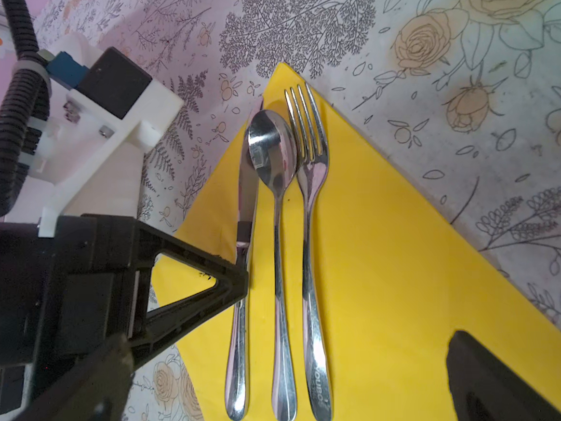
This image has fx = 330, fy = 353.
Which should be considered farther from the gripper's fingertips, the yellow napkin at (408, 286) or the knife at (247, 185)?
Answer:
knife
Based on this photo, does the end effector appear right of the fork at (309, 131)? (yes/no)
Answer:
no
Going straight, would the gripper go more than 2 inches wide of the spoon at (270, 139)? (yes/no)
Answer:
no
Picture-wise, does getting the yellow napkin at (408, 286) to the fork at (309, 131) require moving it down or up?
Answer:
up
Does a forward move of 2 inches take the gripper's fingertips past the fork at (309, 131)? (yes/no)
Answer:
no
